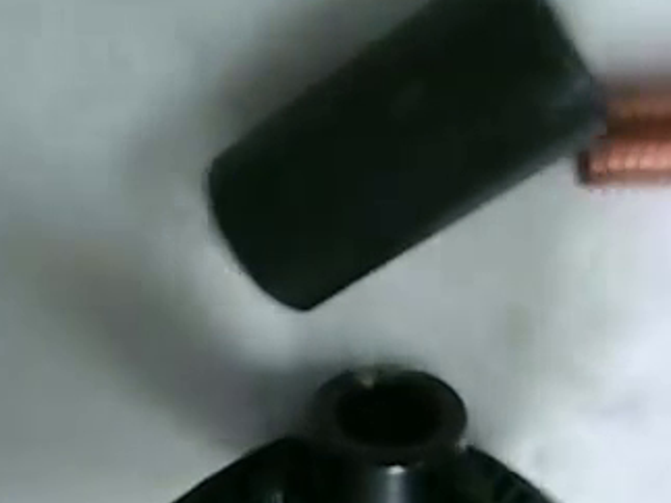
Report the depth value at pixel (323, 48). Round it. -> 4 inches
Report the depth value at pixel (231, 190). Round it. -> 4 inches
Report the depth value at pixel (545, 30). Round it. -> 3 inches
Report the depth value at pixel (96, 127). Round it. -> 4 inches
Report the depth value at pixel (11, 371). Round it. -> 5 inches
